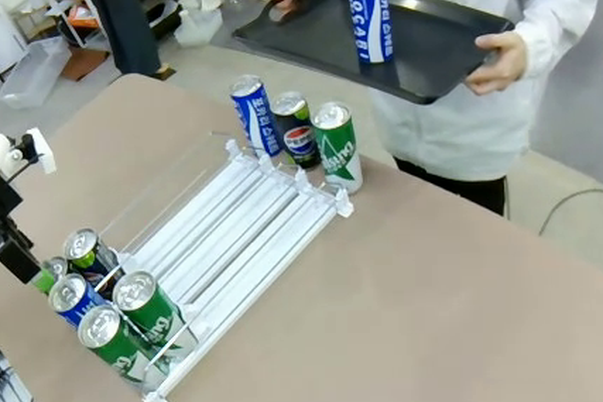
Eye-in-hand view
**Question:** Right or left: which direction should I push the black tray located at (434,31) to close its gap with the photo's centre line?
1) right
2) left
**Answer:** 2

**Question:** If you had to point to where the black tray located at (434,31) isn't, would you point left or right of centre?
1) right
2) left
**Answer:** 2

